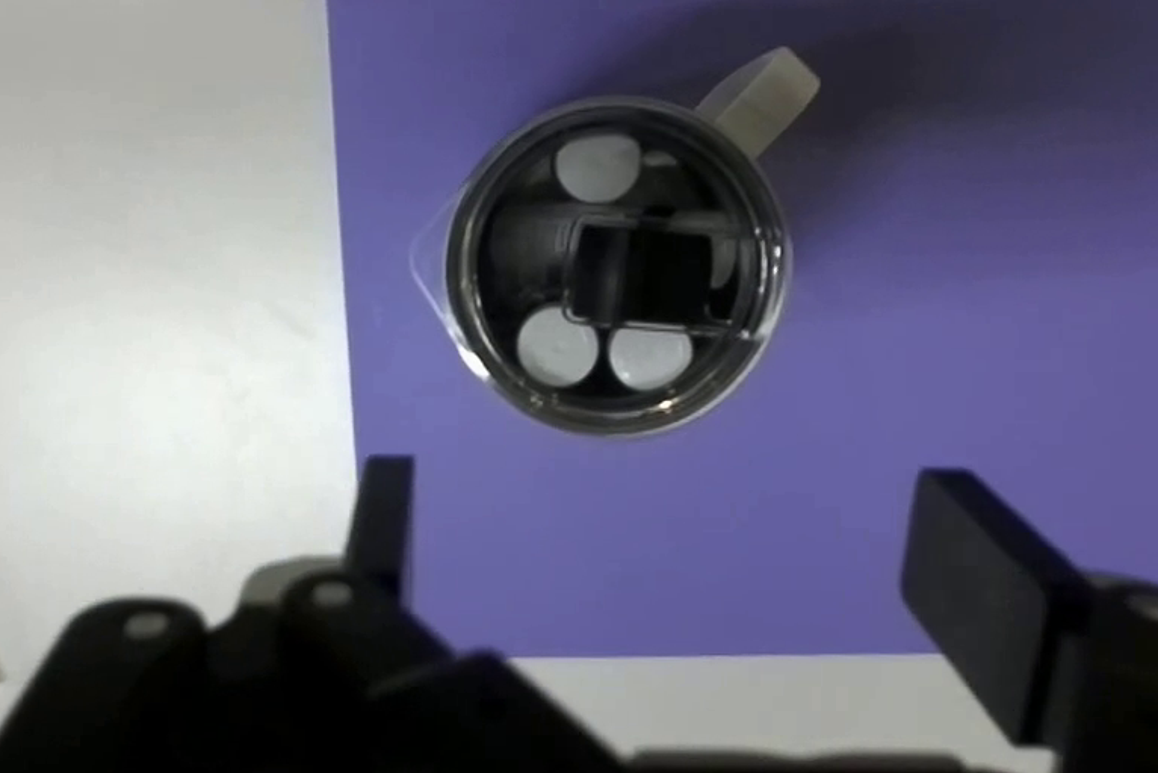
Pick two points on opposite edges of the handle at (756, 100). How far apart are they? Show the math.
Real size ≈ 2.8 cm
Edges: (726, 133), (798, 58)
Size in the image = √((798 - 726)² + (133 - 58)²) = 104 px
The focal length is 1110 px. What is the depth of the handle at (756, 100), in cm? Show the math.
Depth = focal length × real size / size in the image = 1110 × 2.8 / 104 = 29.9 cm
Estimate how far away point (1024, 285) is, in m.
0.364
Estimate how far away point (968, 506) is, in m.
0.149
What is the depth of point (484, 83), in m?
0.358
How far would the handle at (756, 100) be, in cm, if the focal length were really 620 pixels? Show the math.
Depth = focal length × real size / size in the image = 620 × 2.8 / 104 = 16.7 cm
